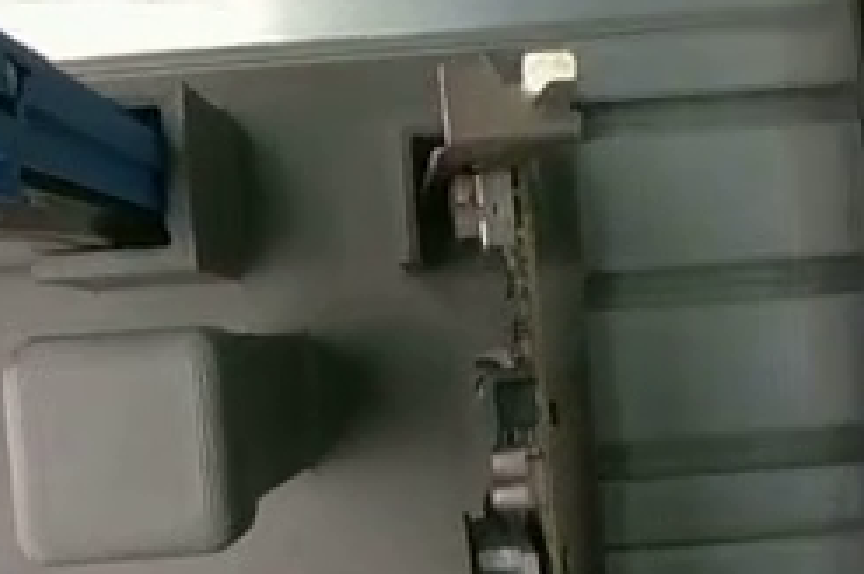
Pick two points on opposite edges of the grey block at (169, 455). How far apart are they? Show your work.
True size ≈ 2.8 cm
Endpoints: (161, 330), (177, 554)
Size in the image = √((177 − 161)² + (554 − 330)²) = 225 px
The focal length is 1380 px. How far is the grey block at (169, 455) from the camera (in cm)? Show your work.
Distance = focal length × true size / size in the image = 1380 × 2.8 / 225 = 17.2 cm
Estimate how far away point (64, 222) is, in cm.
23.7
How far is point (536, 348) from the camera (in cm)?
23.2
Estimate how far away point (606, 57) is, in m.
0.316
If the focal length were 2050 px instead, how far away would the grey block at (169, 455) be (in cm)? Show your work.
Distance = focal length × true size / size in the image = 2050 × 2.8 / 225 = 25.5 cm
